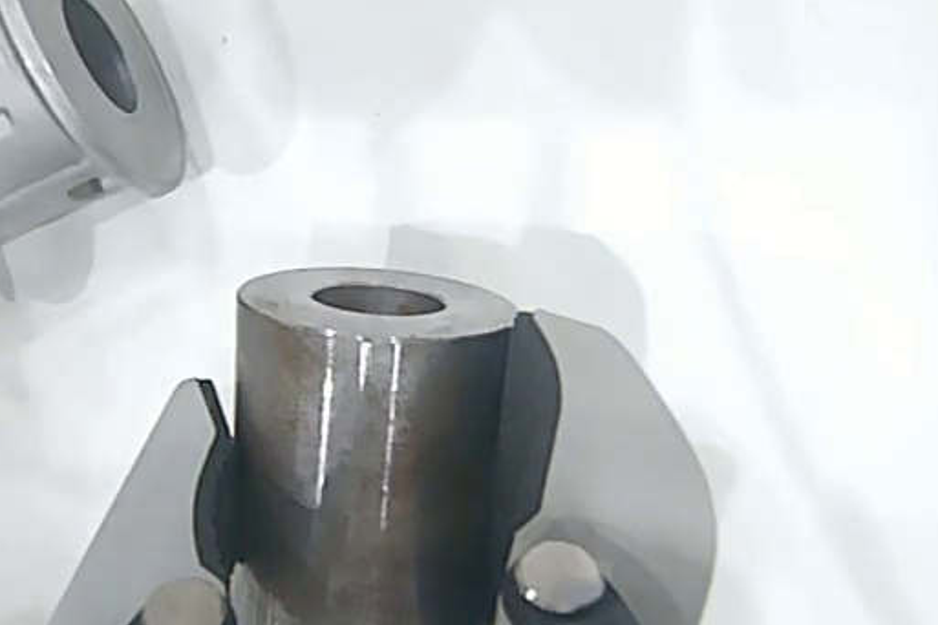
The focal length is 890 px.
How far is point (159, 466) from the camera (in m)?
0.110
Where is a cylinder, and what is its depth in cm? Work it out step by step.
Location: (372, 377)
Edge pixels: (240, 472), (490, 485)
Apparent span = √((490 - 240)² + (485 - 472)²) = 250 px
True span ≈ 3.2 cm
Depth = focal length × true span / apparent span = 890 × 3.2 / 250 = 11.4 cm
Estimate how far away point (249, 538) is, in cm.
11.8
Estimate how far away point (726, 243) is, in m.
0.144
